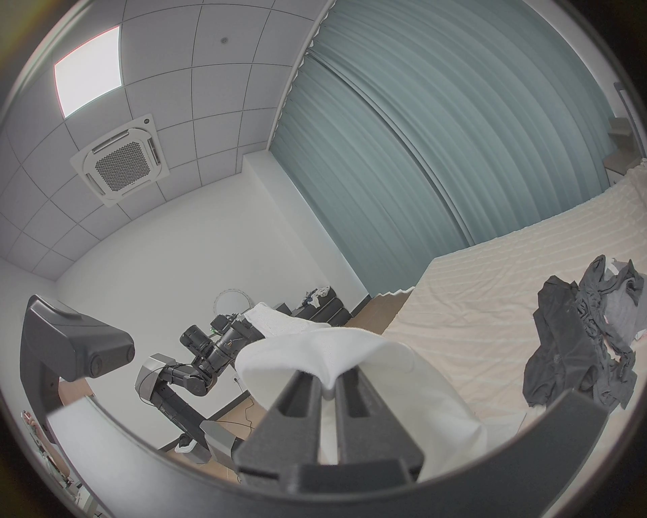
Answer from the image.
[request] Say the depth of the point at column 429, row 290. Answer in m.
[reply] It's roughly 0.959 m from the lens.
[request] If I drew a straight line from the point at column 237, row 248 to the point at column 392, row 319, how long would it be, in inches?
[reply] My estimate is 85.8 in.
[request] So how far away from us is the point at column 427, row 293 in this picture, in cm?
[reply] Roughly 95.2 cm from the viewpoint.
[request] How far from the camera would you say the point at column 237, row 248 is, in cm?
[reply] Depth: 232.1 cm.
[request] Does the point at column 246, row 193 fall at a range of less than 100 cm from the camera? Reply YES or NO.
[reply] NO
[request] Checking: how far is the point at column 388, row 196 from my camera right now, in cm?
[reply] 160.8 cm, roughly.
